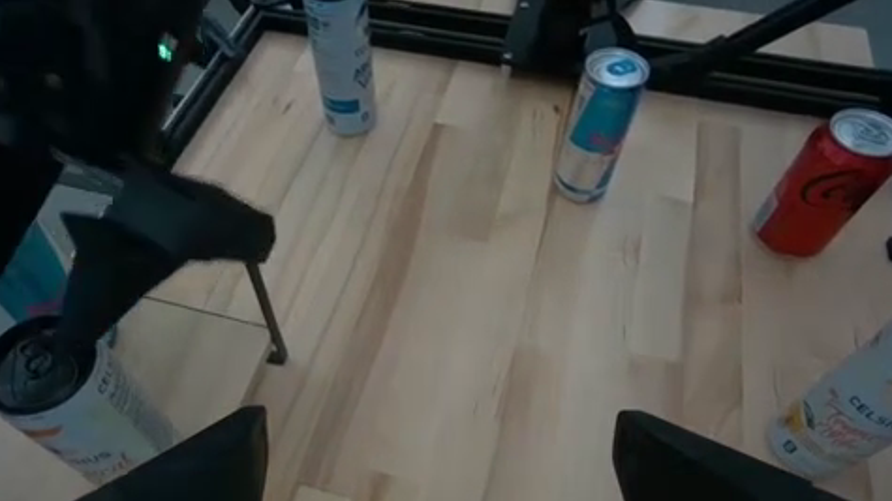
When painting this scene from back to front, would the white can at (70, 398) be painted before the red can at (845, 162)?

no

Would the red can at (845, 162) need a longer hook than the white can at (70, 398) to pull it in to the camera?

yes

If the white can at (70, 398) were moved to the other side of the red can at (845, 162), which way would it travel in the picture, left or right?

right

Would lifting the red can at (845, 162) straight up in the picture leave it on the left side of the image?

no

